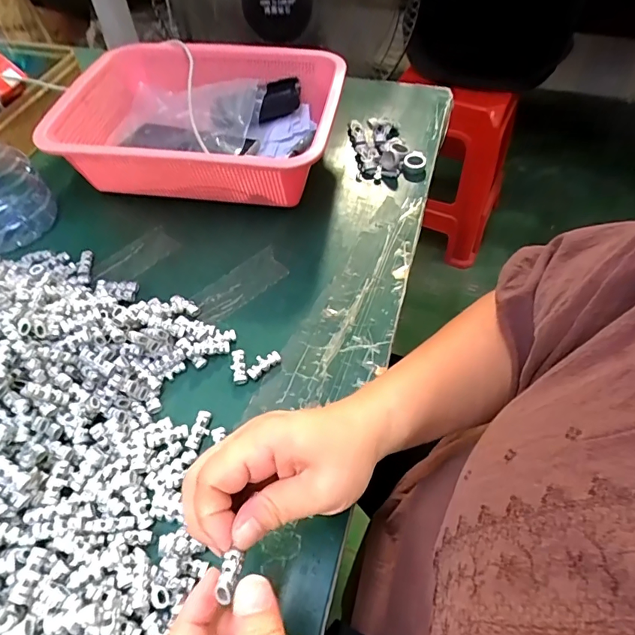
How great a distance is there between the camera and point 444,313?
4.290 ft

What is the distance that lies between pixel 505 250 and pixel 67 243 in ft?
4.08

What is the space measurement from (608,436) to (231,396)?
0.861 ft

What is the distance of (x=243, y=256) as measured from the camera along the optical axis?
0.46 meters

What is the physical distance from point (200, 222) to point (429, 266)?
0.98 meters

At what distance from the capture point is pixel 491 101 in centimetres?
110.0

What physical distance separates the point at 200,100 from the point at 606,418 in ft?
1.76

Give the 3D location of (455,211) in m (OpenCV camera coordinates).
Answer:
(0.393, -0.302, 1.264)

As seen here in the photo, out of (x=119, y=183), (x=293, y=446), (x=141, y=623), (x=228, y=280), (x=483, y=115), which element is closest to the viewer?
(x=293, y=446)

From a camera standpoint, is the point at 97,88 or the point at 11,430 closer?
the point at 11,430

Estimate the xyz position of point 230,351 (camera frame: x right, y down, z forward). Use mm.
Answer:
(-75, 30, 384)

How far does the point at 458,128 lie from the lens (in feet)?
3.48

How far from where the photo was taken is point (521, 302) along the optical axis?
311 millimetres

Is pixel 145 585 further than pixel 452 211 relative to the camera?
No

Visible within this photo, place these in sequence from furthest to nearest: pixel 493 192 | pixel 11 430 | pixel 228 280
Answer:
pixel 493 192 > pixel 228 280 > pixel 11 430

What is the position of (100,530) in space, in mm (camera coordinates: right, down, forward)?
(-144, 141, 295)

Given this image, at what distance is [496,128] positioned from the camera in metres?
1.04

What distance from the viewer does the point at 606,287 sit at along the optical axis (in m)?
0.22

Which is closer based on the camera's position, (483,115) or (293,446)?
(293,446)

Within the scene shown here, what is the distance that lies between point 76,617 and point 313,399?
0.20 m

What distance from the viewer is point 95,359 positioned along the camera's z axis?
1.148 ft

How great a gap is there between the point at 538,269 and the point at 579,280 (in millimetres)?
45

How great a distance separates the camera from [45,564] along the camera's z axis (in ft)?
0.92
